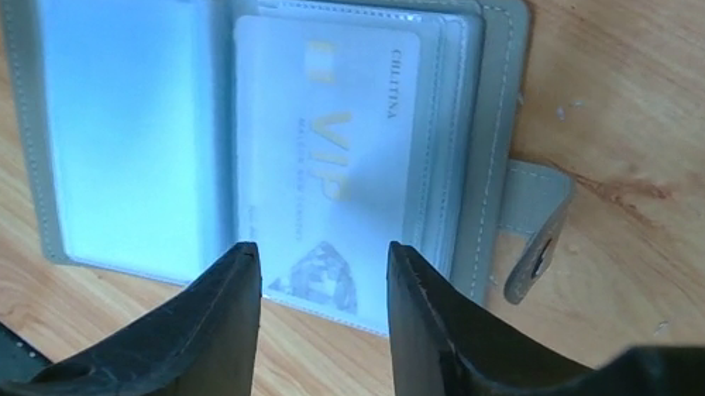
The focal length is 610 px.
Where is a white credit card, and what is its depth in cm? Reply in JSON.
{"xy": [326, 73], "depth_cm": 16.3}
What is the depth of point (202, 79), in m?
0.18
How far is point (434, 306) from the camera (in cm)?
10.0
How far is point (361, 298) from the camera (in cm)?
18.1
